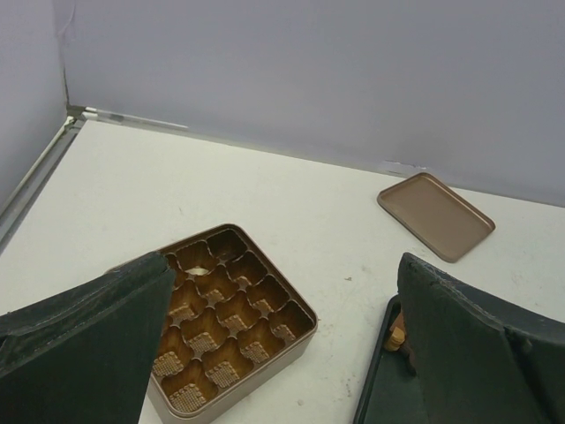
Prompt: How far off is pixel (112,152) from whoever took this picture?
Response: I'd estimate 64.1 centimeters.

Prompt: From the camera's point of view, how much farther is pixel (553,98) than pixel (20,306)?
Response: Something like 28.5 centimeters.

Prompt: Need depth of pixel (273,235) from the camera.
Response: It's about 59.0 centimeters away.

Prompt: How far into the scene is pixel (420,65), counting from the camera?
Response: Somewhere near 66.8 centimeters.

Prompt: I want to know how far pixel (302,220) is from the camera.
Response: It's roughly 62.9 centimeters from the lens.

